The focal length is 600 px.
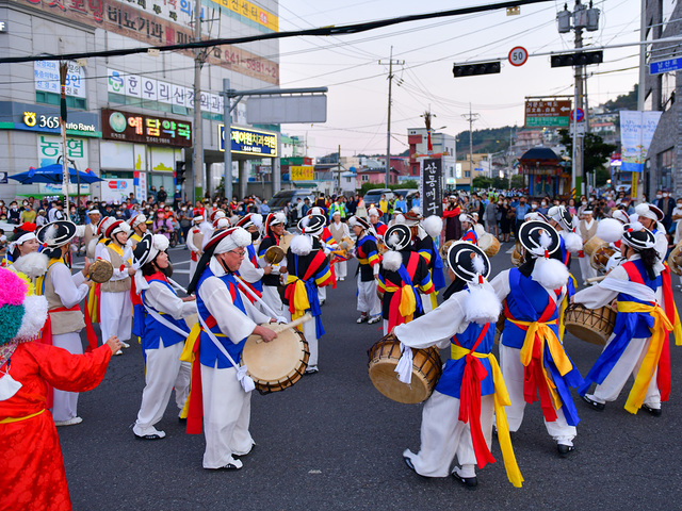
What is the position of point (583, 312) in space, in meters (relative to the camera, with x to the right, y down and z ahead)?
(2.25, 0.53, 5.53)

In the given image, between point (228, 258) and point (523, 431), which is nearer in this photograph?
point (228, 258)

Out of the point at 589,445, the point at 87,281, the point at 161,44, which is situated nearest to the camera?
the point at 589,445

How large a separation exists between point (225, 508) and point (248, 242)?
6.01 feet

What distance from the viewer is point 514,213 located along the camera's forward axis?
21335 millimetres

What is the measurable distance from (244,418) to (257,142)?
3781cm

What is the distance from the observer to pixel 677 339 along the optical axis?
19.9ft

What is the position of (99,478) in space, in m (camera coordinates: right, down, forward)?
(-1.79, 1.65, 4.46)

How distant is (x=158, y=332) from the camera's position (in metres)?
5.16

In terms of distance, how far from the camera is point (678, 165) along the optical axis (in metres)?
21.2

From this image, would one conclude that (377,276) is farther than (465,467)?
Yes

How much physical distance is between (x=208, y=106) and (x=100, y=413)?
34237mm

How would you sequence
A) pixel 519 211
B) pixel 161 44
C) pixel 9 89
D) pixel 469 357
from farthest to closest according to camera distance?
pixel 161 44 → pixel 9 89 → pixel 519 211 → pixel 469 357

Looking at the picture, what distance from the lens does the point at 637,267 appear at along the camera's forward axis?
5.42m

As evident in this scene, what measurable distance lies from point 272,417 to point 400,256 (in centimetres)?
215

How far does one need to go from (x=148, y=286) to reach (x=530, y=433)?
3.49 meters

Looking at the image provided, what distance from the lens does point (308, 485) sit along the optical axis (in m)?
4.28

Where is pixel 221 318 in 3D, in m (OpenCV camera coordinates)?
(-0.84, 0.44, 4.21)

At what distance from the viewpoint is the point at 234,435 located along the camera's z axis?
4688mm

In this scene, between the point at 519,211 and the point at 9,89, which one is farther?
the point at 9,89

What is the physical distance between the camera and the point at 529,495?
410cm

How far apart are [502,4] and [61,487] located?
25.6 ft

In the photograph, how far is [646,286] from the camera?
5.38 metres
